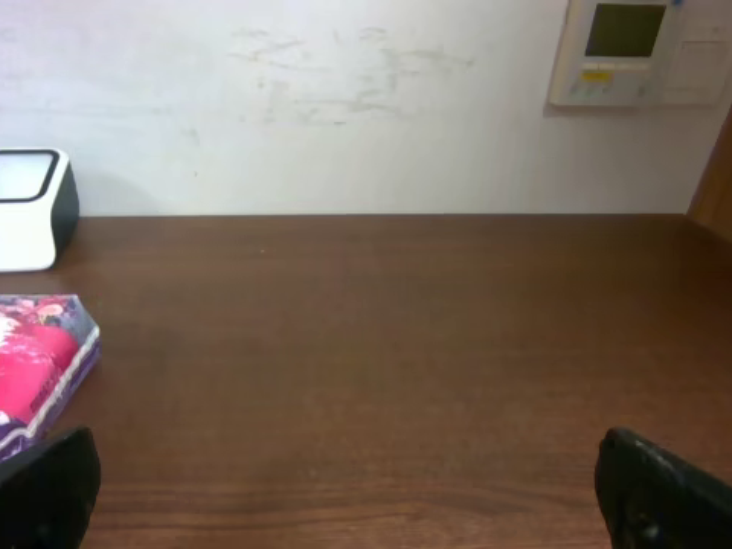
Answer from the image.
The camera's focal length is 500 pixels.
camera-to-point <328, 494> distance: 27.9 cm.
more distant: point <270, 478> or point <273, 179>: Point <273, 179>.
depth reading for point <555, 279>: 52.5 cm.
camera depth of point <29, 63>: 49.7 cm.
